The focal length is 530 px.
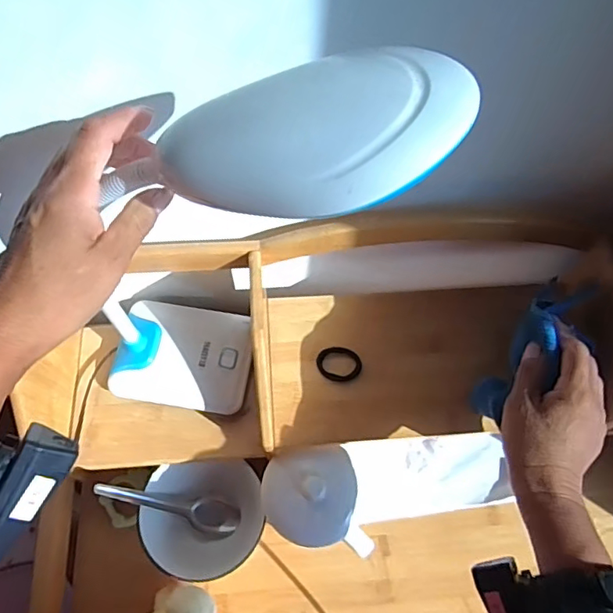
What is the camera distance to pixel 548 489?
0.36 meters

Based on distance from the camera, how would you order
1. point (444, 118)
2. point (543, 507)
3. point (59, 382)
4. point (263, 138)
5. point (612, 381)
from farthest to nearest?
point (59, 382) > point (612, 381) > point (543, 507) > point (263, 138) > point (444, 118)

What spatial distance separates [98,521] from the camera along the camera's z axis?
0.58 metres

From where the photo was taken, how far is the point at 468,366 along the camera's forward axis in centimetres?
54.3

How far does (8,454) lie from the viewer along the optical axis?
0.28 m

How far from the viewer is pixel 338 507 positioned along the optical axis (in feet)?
1.63

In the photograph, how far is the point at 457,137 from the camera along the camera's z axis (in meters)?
0.19

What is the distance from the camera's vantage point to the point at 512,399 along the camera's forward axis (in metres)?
0.40

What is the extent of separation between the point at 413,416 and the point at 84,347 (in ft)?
1.18

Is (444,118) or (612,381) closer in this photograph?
(444,118)

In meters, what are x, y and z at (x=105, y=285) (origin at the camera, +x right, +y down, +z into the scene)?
(-0.105, -0.011, 0.280)

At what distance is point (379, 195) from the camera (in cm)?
20.3

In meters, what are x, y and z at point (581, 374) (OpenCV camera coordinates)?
(0.199, 0.049, 0.386)

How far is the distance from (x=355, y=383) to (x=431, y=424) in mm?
83

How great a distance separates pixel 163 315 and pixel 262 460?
185 millimetres

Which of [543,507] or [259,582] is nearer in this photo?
[543,507]

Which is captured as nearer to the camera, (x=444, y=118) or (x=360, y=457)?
(x=444, y=118)

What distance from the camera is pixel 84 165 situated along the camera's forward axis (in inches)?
10.54

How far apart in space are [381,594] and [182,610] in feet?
0.71

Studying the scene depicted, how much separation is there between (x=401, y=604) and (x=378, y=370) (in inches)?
10.00

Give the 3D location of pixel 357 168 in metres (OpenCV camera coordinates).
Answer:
(0.019, -0.052, 0.201)

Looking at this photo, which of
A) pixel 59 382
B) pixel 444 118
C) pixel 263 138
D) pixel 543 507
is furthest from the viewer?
pixel 59 382

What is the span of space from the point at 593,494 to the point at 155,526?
50.9 centimetres
